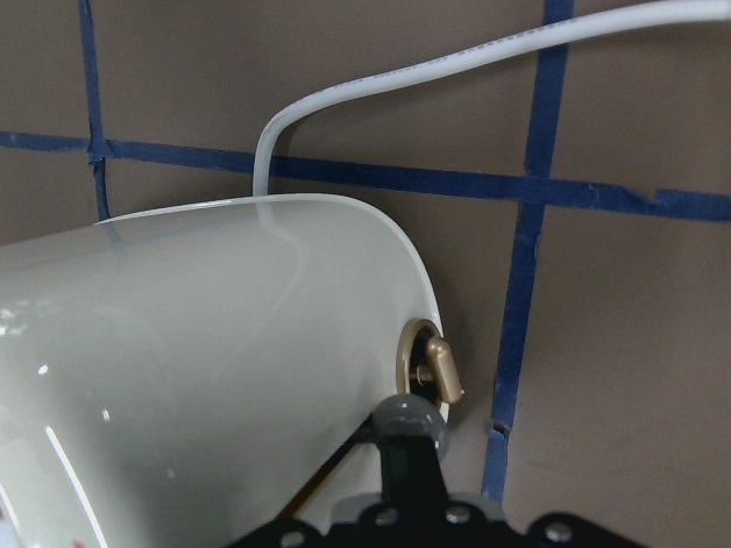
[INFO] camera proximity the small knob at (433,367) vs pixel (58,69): The small knob at (433,367).
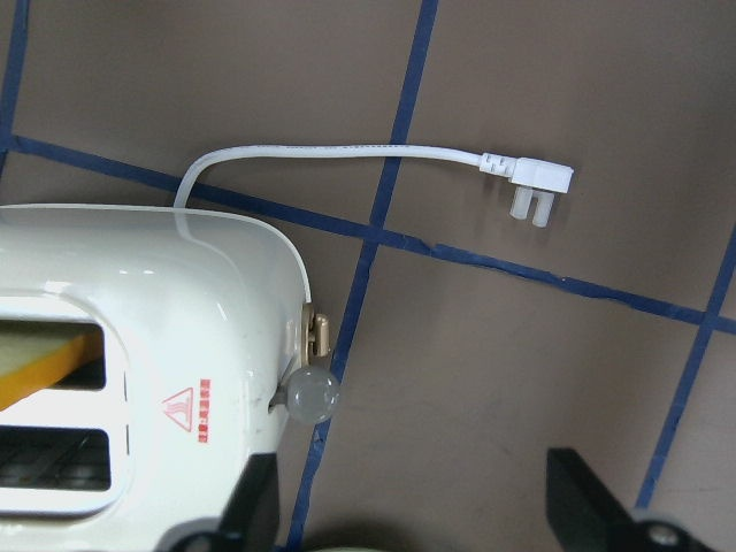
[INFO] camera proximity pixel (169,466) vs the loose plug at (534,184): Pixel (169,466).
